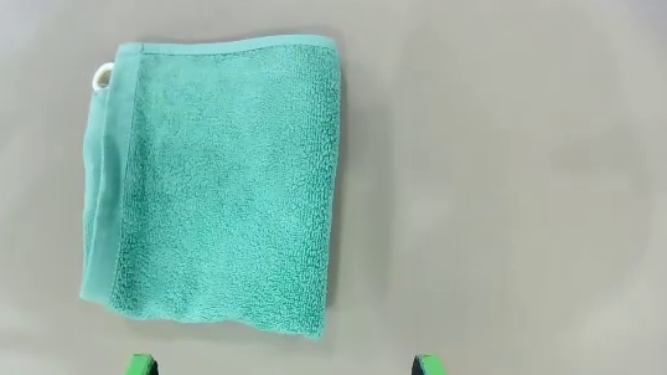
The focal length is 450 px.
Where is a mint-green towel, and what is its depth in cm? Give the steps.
Location: (211, 149)
Opposite edges: (196, 322), (219, 44)
Apparent span = √((219 - 196)² + (322 - 44)²) = 279 px
Physical span ≈ 19.4 cm
Depth = focal length · physical span / apparent span = 450 · 19.4 / 279 = 31.3 cm
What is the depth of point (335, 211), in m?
0.292
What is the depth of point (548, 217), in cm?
26.4
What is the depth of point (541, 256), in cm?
26.8
